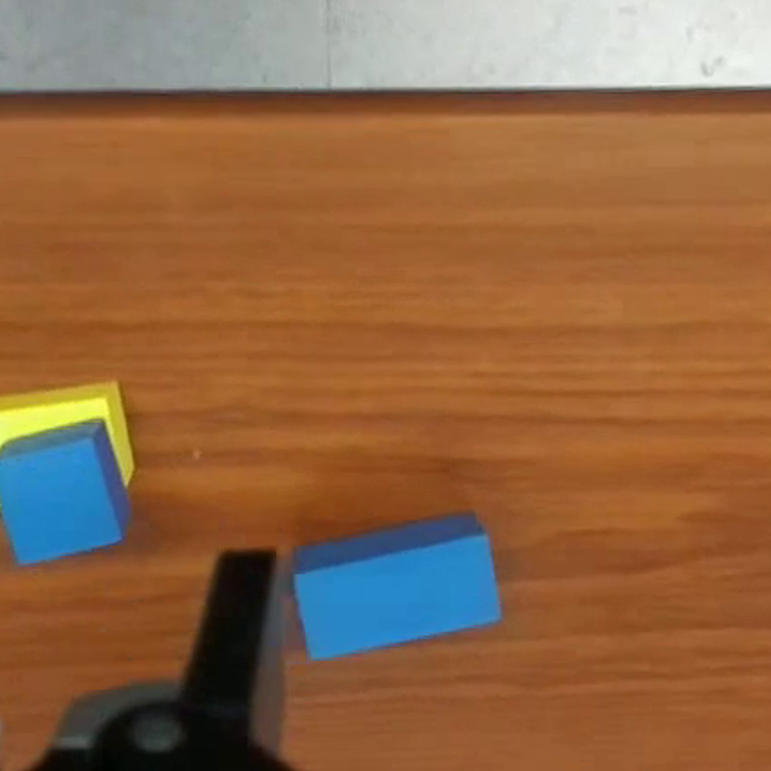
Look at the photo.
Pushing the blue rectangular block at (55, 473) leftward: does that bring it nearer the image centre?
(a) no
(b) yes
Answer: (a)
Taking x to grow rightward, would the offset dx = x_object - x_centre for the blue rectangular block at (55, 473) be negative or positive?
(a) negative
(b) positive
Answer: (a)
